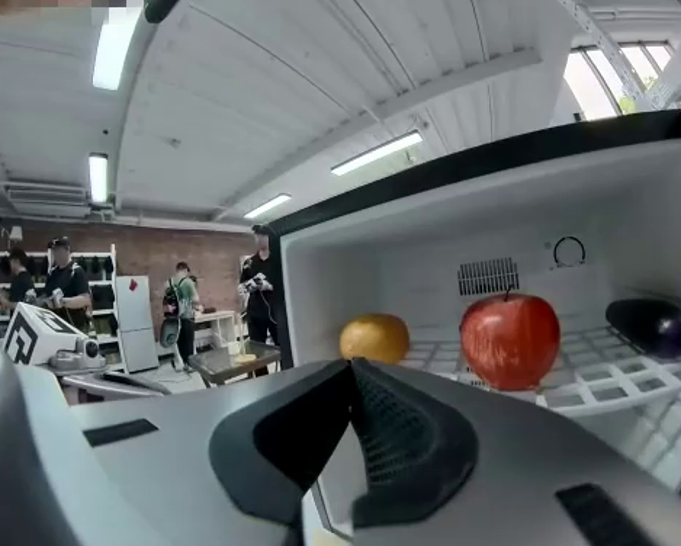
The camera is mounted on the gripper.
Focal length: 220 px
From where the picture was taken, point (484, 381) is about 15 cm away.
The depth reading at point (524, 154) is 10 cm.
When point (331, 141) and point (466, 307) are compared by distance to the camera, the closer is point (466, 307).
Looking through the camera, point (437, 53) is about 122 cm away.
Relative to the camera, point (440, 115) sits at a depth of 209 cm.
